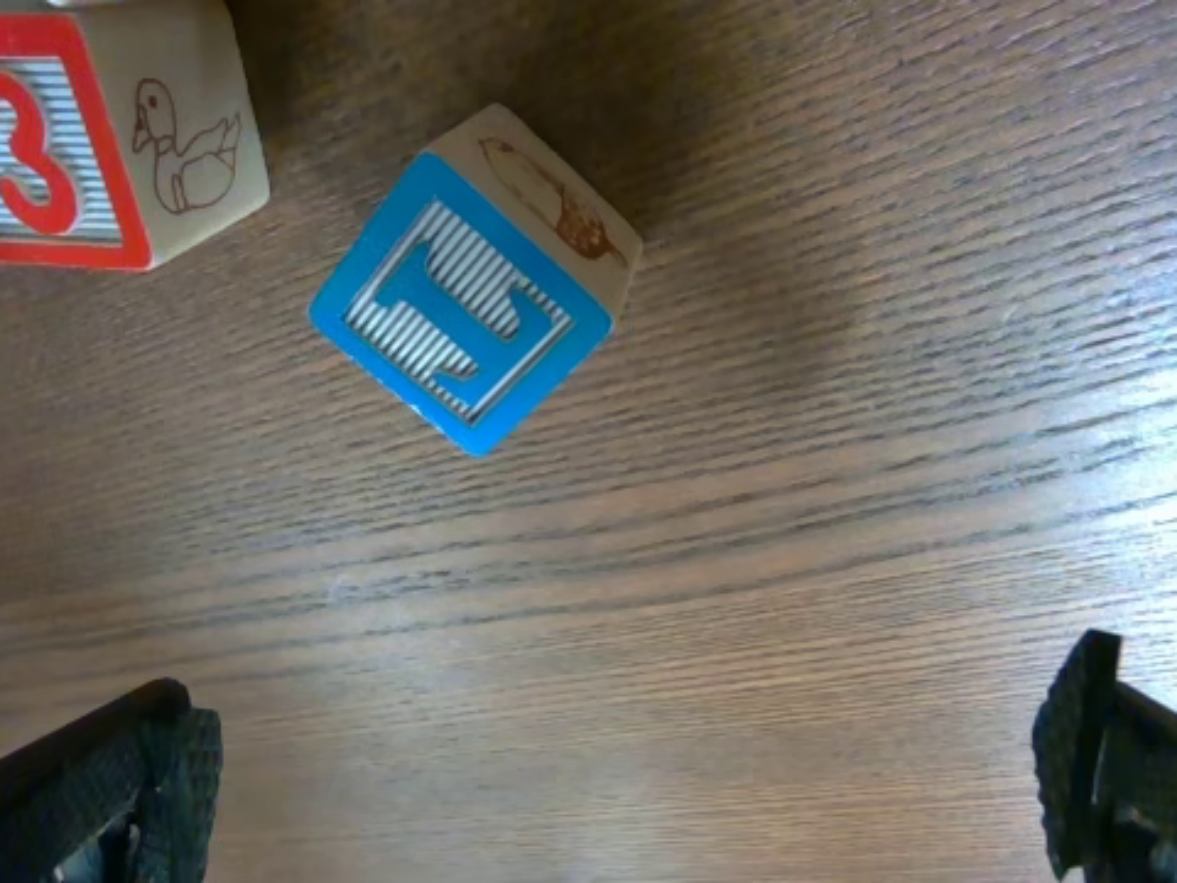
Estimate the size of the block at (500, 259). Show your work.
Physical size ≈ 3.9 cm
Opposite edges: (389, 387), (575, 175)
Size in the image = √((575 - 389)² + (387 - 175)²) = 282 px
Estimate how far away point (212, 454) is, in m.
0.161
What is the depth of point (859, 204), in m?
0.113
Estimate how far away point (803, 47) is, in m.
0.103
